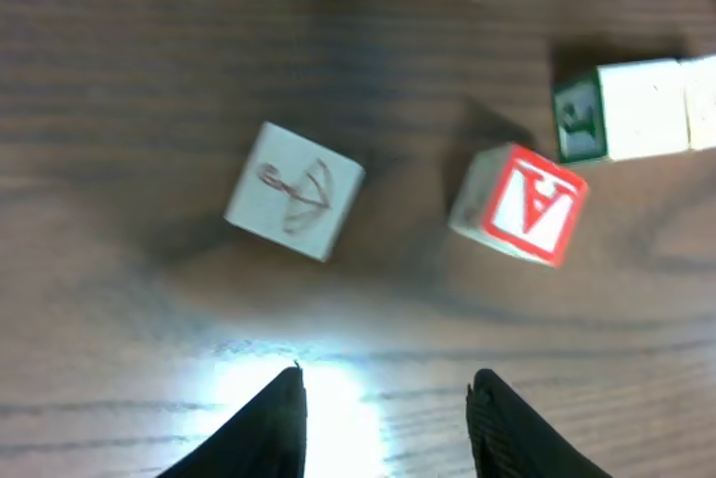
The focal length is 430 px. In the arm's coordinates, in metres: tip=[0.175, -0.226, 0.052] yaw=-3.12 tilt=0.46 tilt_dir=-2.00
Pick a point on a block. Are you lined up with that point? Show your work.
Block: pixel (300, 179)
Where the gripper would land: (348, 325)
Error right in the image ≈ -0.018 m
Error up in the image ≈ 0.049 m
Image right, in the arm's axes = (cos(yaw), sin(yaw)) = (cos(-3.12), sin(-3.12)) = (-1.000, -0.022)
Image up, in the arm's axes = (-sin(yaw), cos(yaw)) = (0.022, -1.000)
Move = error right · image right + error up · image up = -0.018 · (-1.000, -0.022) + 0.049 · (0.022, -1.000) = (0.019, -0.049) m
Target = tip + move = (0.175, -0.226) + (0.019, -0.049) = (0.194, -0.275) m
Distance to move = √(0.019² + (-0.049)²) = 0.053 m
Lined up (within 0.02 m)? 0.053 ≥ 0.02, so no
